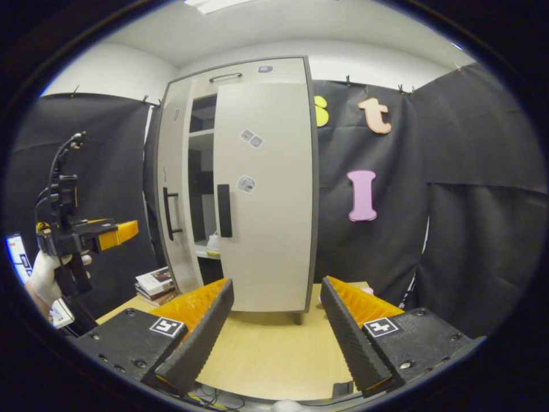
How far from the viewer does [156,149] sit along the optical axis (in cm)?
50.9

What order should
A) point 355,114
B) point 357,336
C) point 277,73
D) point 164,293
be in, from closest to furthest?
point 357,336 < point 277,73 < point 164,293 < point 355,114

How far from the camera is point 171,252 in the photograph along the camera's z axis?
533 millimetres

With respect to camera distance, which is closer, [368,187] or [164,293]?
[164,293]

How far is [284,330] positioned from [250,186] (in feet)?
1.961

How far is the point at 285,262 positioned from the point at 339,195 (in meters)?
0.612

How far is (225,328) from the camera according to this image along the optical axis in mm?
531

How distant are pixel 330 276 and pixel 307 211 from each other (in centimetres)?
75.6

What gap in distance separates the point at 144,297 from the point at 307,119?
41.78 inches

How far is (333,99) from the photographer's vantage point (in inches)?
35.11

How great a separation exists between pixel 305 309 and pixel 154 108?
1758 mm

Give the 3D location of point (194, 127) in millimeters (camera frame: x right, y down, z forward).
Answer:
(-364, -408, 710)

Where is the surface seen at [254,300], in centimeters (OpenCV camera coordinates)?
(-6.2, 33.9, 50.4)

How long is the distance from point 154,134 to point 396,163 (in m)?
1.637

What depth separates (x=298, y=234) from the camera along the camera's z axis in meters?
0.477

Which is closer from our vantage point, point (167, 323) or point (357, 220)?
point (167, 323)

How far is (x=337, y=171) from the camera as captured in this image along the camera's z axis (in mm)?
935

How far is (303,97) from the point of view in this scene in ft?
1.366

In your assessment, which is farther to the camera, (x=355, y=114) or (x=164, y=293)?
(x=355, y=114)

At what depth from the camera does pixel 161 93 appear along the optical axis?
1.037 m

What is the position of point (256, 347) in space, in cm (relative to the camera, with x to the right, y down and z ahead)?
(-6.1, 54.3, 43.7)

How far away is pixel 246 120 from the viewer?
41.4 cm

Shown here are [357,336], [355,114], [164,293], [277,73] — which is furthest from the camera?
[355,114]
